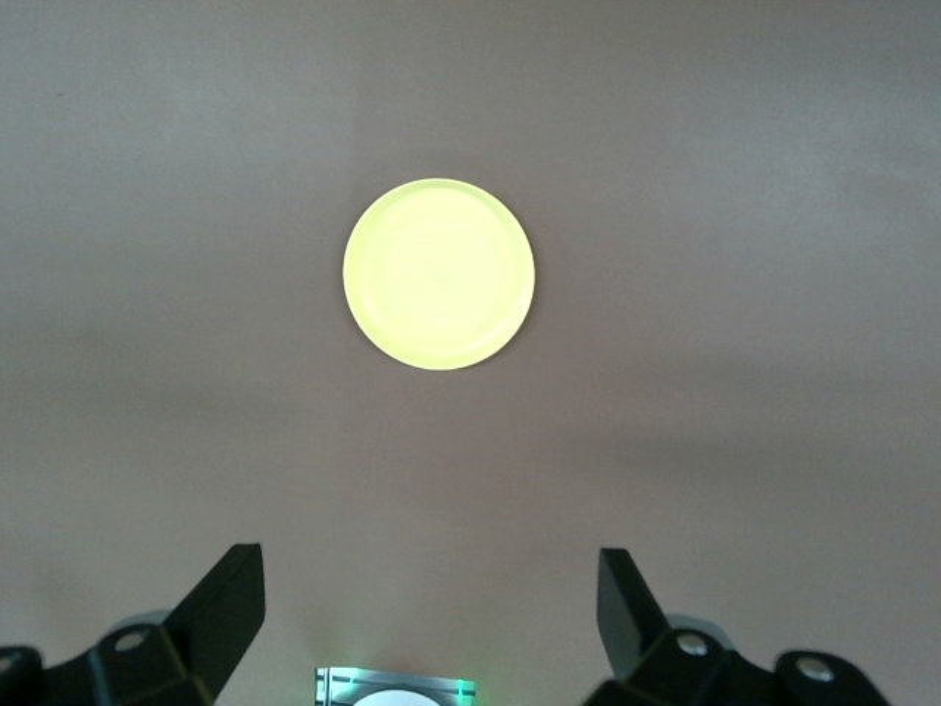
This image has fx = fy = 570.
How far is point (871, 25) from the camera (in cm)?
50.2
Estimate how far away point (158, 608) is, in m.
0.68
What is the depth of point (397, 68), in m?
0.52
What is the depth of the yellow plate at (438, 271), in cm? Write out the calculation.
True span ~ 18.6 cm
Edges: (395, 188), (481, 359)
Span in the image = sqrt((481 - 395)**2 + (359 - 188)**2) = 191 px
Depth = focal length * true span / span in the image = 570 * 18.6 / 191 = 55.5 cm
